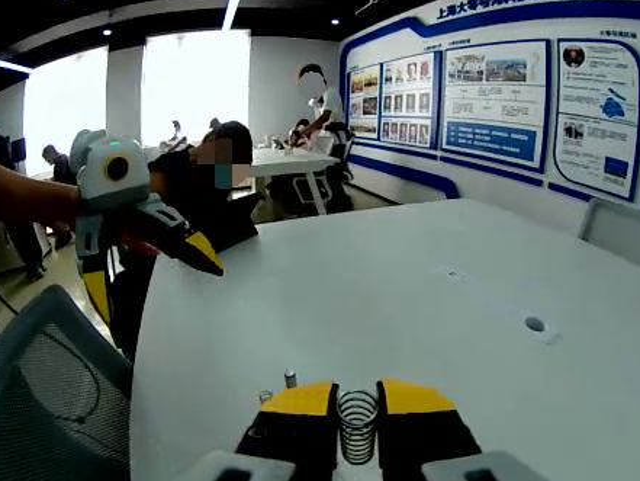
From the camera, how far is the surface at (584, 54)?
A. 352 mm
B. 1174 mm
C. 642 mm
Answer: B.
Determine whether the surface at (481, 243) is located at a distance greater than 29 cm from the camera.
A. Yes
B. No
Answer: A.
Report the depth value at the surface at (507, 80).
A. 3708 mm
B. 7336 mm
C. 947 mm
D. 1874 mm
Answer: D.
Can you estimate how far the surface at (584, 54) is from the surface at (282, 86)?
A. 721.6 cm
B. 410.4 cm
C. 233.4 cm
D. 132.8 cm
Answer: B.
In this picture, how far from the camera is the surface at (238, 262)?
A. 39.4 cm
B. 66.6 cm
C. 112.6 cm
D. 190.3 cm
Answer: B.
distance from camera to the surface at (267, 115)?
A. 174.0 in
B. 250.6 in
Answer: A.
